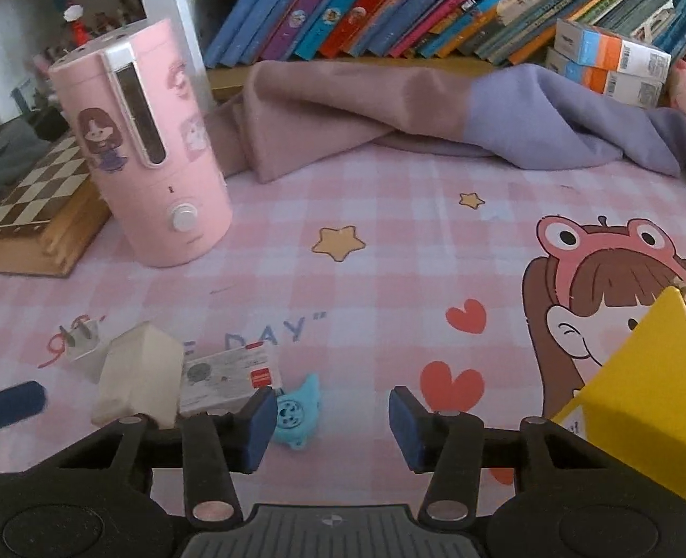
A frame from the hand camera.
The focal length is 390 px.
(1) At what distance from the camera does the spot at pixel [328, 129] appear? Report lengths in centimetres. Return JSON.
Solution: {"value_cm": 33}
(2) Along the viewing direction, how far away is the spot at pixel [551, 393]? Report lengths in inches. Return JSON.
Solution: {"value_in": 8}
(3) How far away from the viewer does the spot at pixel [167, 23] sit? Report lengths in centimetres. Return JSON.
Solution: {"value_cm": 18}
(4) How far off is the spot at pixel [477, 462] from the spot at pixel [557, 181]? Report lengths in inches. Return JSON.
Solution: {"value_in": 13}
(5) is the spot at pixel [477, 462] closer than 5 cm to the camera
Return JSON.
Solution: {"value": false}
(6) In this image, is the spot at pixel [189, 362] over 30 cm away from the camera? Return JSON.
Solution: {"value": false}
